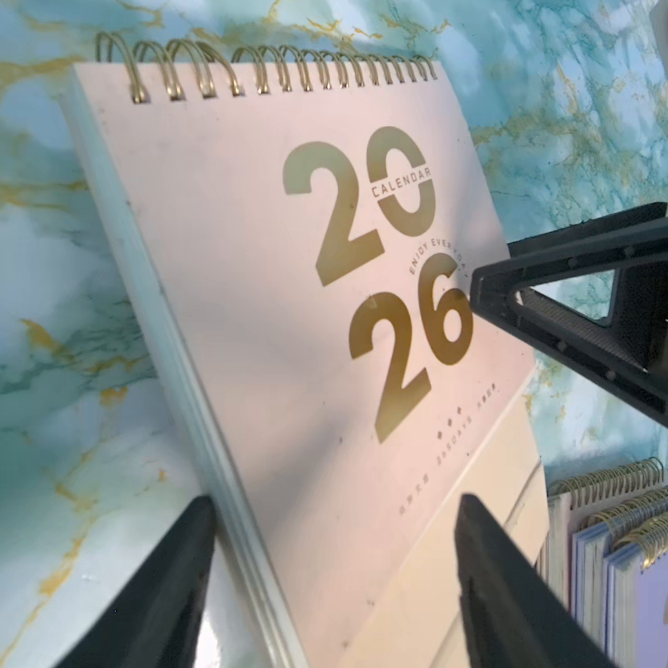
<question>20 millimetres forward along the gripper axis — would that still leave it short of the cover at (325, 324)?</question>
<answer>yep</answer>
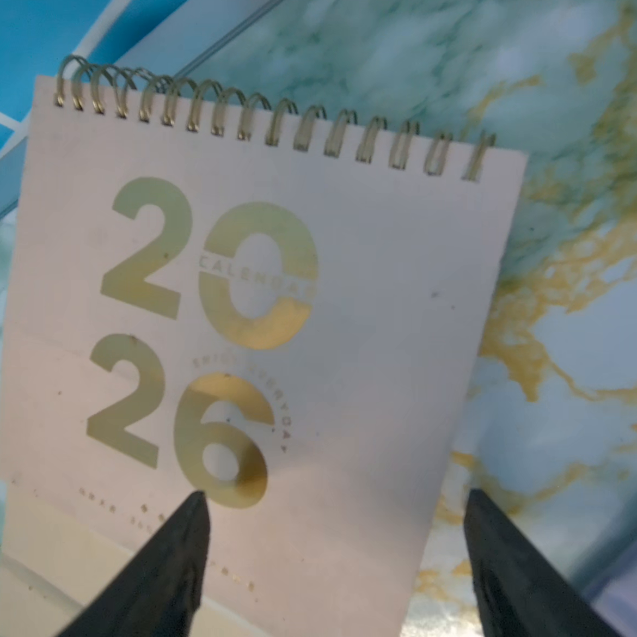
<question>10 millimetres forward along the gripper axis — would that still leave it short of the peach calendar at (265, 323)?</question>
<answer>yep</answer>
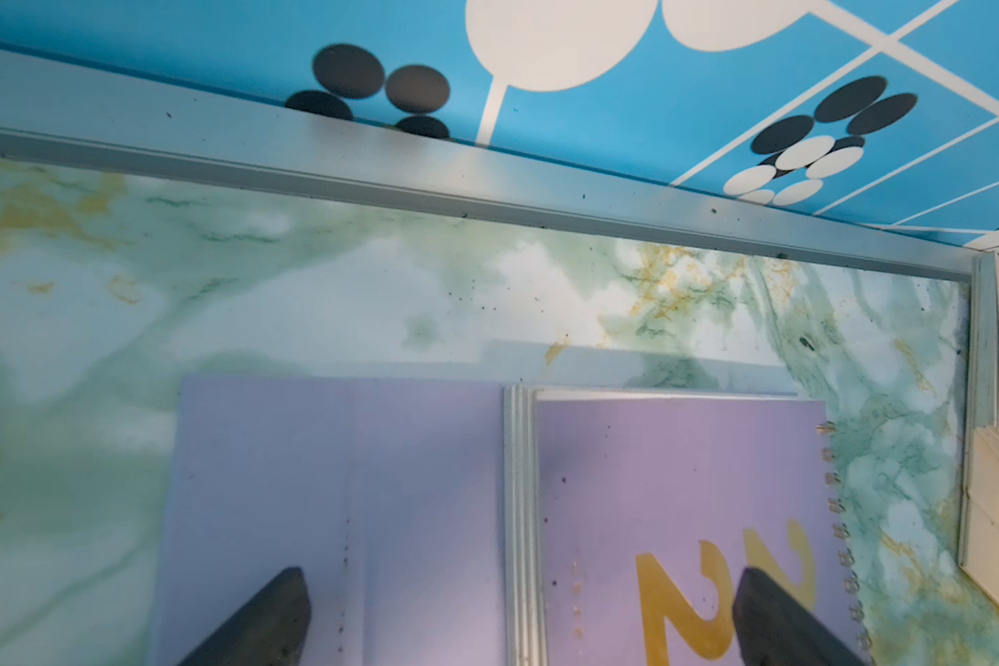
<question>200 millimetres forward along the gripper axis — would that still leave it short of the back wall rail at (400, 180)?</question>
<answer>nope</answer>
